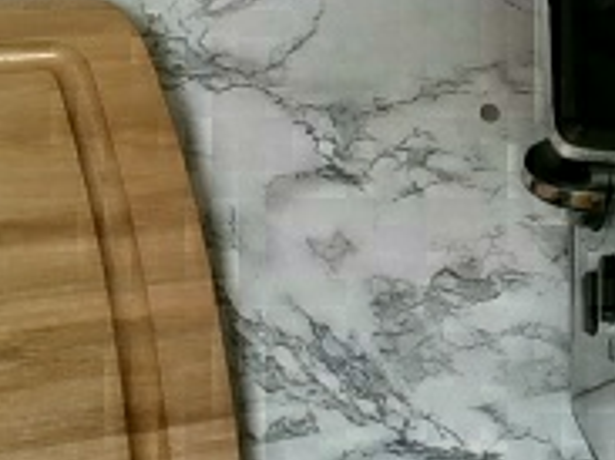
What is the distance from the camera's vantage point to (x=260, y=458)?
28.3cm

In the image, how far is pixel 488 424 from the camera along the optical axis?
0.285m

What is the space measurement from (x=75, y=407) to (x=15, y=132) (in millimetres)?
75

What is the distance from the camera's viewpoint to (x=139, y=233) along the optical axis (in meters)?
0.281

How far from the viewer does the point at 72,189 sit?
284 mm

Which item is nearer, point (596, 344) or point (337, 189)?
point (596, 344)

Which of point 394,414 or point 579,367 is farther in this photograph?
point 394,414

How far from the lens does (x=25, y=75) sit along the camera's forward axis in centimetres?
29.2

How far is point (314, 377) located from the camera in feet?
0.948

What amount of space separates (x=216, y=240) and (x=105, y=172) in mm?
36

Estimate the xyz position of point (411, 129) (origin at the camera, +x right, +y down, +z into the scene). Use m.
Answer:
(0.031, -0.030, 0.308)

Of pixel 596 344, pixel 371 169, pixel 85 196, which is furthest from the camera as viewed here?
pixel 371 169

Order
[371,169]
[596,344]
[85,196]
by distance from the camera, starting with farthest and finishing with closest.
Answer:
[371,169], [85,196], [596,344]

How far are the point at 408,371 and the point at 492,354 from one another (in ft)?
0.080

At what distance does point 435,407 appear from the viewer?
0.286m

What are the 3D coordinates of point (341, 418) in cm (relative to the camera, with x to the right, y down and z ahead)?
(0.9, 5.1, 28.6)

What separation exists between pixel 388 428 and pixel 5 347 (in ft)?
0.328

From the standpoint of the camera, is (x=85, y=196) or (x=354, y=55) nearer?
(x=85, y=196)

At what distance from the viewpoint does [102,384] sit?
0.270 metres

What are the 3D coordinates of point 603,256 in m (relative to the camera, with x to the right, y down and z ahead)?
(0.069, 0.006, 0.235)

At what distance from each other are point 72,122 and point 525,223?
130 mm

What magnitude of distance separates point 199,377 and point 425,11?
132mm

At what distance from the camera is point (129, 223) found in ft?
0.925
